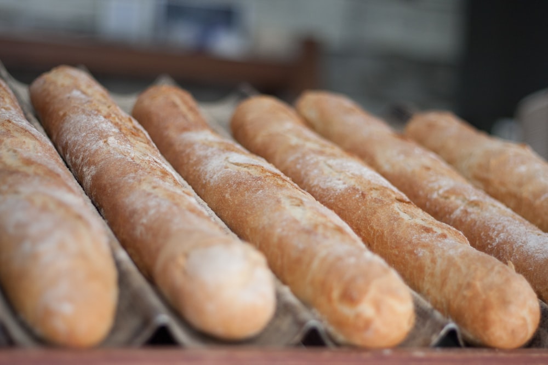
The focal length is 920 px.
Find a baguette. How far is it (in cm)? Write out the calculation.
Location: (395, 227)
Edges: (240, 105), (531, 335)
Span in pixels = sqrt((531 - 240)^2 + (335 - 105)^2) = 371 px
Actual span: about 30.0 cm
Distance from the camera = focal length * actual span / span in pixels = 920 * 30.0 / 371 = 74.4 cm
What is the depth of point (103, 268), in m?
0.597
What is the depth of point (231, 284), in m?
0.593
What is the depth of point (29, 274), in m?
0.582
